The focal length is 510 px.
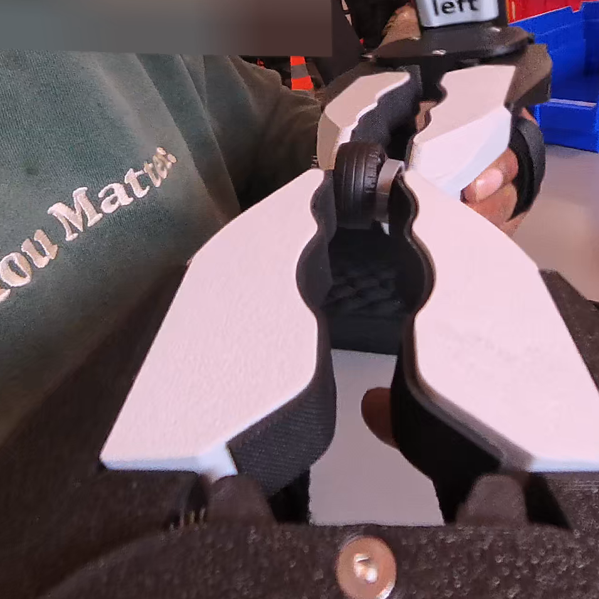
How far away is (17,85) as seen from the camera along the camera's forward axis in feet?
0.677

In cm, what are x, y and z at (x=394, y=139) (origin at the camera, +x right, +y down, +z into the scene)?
(4.0, -6.7, 19.7)

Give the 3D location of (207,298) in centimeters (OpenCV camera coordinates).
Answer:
(-1.5, -0.1, 9.2)

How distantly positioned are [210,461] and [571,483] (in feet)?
0.145

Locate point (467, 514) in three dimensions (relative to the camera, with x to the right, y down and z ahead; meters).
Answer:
(0.019, 0.023, 0.060)

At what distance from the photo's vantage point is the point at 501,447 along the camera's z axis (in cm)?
6.6

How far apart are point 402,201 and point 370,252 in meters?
0.232

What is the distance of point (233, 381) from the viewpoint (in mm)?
78

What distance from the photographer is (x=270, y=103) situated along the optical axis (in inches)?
16.21

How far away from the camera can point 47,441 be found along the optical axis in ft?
0.243

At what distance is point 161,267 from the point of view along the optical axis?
263mm

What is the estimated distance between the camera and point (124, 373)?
0.081m

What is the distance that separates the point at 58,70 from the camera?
22.1 cm

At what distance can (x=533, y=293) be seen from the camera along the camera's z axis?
0.085 meters
